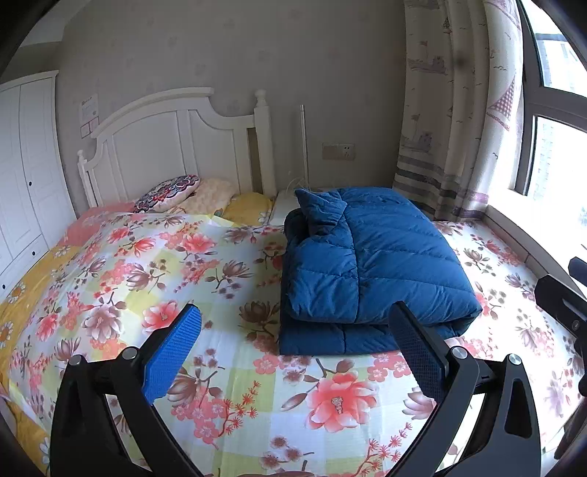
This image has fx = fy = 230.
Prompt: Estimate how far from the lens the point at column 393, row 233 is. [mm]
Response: 287 millimeters

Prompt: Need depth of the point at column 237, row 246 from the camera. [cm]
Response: 49.2 centimeters

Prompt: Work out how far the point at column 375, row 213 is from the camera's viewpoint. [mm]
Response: 334 millimeters

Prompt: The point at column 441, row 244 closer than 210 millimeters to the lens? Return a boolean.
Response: False

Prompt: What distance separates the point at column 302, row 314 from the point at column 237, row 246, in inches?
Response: 12.2 inches

